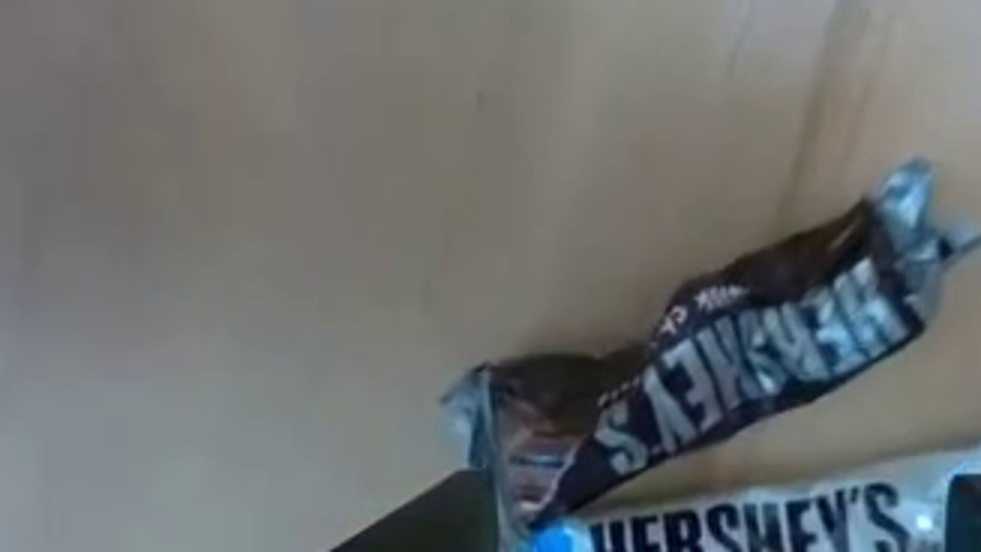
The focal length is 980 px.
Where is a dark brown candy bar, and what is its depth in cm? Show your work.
Location: (814, 307)
Opposite edges: (692, 279), (758, 417)
Apparent size = sqrt((758 - 692)^2 + (417 - 279)^2) = 153 px
Real size ≈ 2.2 cm
Distance from the camera = focal length * real size / apparent size = 980 * 2.2 / 153 = 14.1 cm
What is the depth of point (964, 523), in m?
0.103
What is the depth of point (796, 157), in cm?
14.7
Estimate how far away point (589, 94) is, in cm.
14.1
